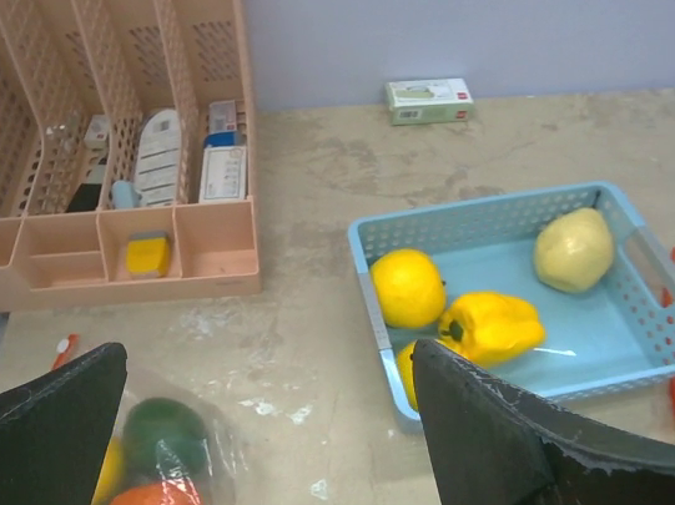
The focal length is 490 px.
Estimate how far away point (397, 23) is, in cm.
62.7
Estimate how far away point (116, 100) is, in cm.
59.3
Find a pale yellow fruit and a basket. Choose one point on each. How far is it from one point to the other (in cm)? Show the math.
Pale yellow fruit: pixel (575, 248), depth ≈ 48.9 cm
Basket: pixel (614, 342), depth ≈ 50.0 cm
Offset across the image ≈ 10.8 cm
Depth offset = 50.0 - 48.9 = 1.1 cm
Straight-line distance = √(offset across the image² + depth offset²) = √(10.8² + 1.1²) = 10.9 cm
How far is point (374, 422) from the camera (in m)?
0.47
